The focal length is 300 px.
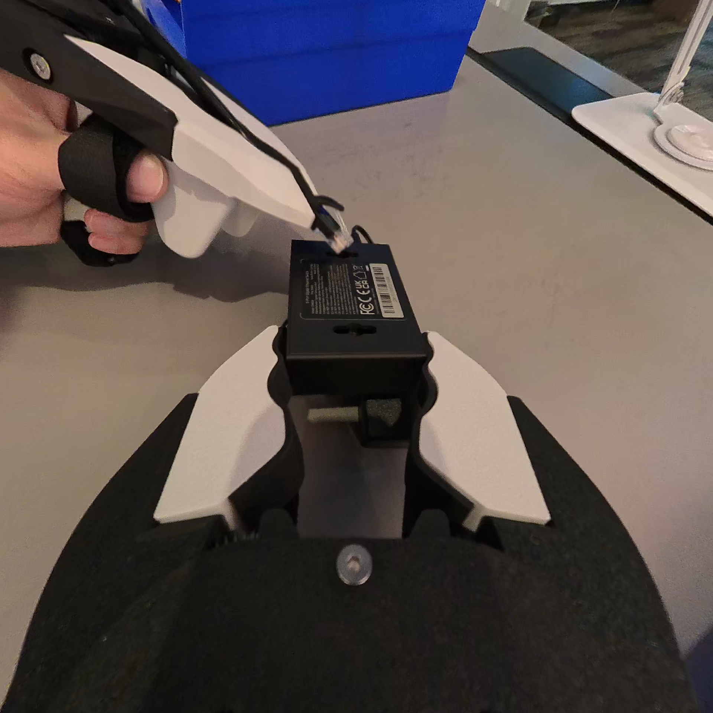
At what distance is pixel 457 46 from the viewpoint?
1.015 ft

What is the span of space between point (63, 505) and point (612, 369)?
0.305 metres

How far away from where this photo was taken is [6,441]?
0.145 m

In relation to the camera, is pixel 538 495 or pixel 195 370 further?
pixel 195 370

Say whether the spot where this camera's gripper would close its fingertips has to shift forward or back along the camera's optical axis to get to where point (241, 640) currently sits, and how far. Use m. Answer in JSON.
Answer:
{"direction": "back", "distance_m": 0.102}

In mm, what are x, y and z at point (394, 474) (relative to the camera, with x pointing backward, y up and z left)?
(-152, -60, -19)

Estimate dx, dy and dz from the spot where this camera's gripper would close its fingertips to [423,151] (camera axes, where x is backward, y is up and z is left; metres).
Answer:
(-0.146, 0.187, -0.065)

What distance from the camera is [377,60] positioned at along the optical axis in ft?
0.932

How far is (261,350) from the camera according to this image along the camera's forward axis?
0.353 feet

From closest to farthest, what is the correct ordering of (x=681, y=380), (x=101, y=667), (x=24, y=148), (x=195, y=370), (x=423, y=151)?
1. (x=101, y=667)
2. (x=24, y=148)
3. (x=195, y=370)
4. (x=681, y=380)
5. (x=423, y=151)

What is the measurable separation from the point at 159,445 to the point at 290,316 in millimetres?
63

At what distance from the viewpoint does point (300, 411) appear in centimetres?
16.3

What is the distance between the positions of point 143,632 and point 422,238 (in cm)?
24.5

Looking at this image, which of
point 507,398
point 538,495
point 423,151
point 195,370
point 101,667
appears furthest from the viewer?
point 423,151

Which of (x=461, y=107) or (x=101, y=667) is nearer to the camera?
(x=101, y=667)

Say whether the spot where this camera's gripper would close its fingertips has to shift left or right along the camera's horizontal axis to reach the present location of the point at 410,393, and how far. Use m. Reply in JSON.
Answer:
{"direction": "right", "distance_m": 0.027}

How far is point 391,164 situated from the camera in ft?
0.903

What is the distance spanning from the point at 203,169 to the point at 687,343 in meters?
0.303

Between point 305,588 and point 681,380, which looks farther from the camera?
point 681,380

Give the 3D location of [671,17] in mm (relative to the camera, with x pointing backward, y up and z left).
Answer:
(-3206, 3635, -3373)

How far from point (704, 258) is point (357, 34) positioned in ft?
1.139

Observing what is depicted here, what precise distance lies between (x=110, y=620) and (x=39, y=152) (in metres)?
0.157

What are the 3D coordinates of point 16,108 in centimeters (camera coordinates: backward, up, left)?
(-11.9, 9.8, 13.5)

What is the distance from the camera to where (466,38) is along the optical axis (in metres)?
0.306

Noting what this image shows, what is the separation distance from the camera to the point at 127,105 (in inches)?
3.84

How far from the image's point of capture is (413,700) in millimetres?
36

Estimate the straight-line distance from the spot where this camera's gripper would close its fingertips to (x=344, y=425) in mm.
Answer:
51
